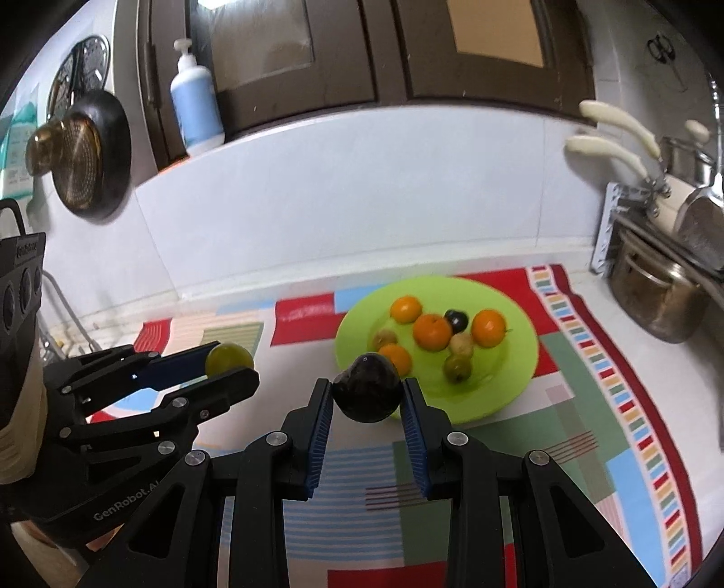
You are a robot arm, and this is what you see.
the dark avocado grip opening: 2.9 cm.
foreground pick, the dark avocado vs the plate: The dark avocado.
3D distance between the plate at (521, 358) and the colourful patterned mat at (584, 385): 8.3 cm.
